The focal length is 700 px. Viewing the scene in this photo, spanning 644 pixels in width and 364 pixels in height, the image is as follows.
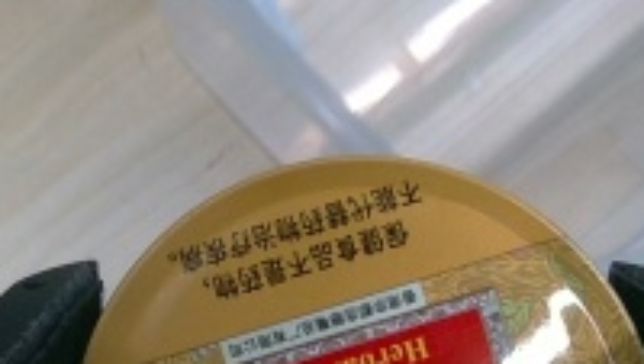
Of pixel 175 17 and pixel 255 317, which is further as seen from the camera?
pixel 175 17

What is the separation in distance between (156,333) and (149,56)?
0.693 feet

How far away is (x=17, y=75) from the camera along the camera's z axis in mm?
268

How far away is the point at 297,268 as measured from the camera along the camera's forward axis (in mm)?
76

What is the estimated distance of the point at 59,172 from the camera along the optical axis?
25.5 cm

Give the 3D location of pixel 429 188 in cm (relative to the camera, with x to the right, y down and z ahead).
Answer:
(1.2, 0.1, 7.8)

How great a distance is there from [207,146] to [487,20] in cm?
11.5

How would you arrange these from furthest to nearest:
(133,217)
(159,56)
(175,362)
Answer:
(159,56)
(133,217)
(175,362)

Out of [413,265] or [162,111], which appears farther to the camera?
[162,111]

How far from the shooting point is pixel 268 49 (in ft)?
0.52

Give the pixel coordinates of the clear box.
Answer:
(510, 20)

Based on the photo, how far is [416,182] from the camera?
0.258ft

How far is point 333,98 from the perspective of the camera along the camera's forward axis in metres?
0.15

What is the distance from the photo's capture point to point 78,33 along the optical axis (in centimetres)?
27.3

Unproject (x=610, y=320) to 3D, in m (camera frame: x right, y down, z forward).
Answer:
(0.032, 0.015, 0.077)

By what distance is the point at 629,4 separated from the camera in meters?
0.28

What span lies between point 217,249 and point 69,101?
8.23 inches

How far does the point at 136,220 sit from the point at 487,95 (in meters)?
0.14
